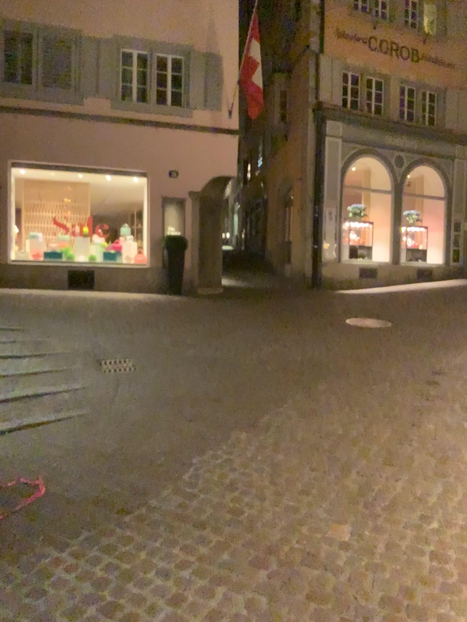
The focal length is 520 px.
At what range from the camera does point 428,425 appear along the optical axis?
13.6 feet

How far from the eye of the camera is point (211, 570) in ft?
8.00

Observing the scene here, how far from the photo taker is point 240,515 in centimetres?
290

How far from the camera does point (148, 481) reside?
3281 mm

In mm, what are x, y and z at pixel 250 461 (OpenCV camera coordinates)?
(123, 1076, 3568)

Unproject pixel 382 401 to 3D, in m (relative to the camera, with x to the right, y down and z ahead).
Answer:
(1.34, 0.87, 4.70)

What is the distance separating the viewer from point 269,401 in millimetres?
4754

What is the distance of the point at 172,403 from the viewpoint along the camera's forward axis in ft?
15.2

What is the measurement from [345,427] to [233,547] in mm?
1782

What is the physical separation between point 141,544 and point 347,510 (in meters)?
1.15

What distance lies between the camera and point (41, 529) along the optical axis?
2760 mm

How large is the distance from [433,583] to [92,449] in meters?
2.35

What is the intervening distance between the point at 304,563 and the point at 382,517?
609 millimetres

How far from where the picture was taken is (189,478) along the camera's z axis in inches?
131

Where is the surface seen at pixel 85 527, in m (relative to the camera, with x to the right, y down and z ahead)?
(-0.78, 1.19, 2.78)

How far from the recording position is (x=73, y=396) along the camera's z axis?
474 centimetres

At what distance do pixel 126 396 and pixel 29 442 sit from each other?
3.69 feet
